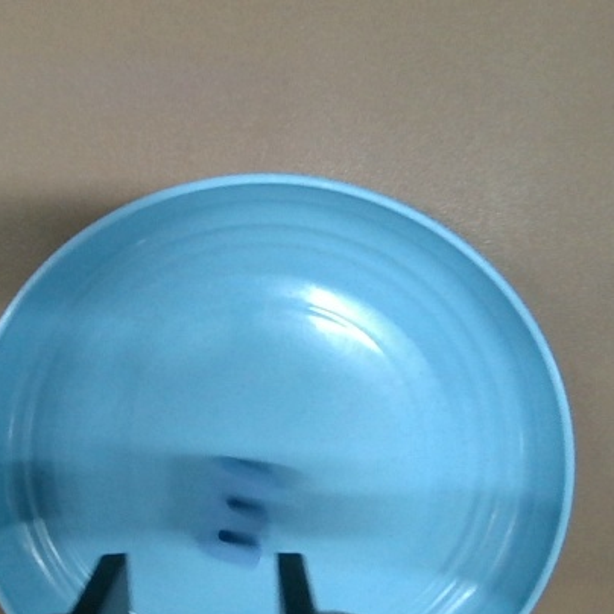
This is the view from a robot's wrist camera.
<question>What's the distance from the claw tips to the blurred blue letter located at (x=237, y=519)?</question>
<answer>The gap is 4.3 centimeters.</answer>
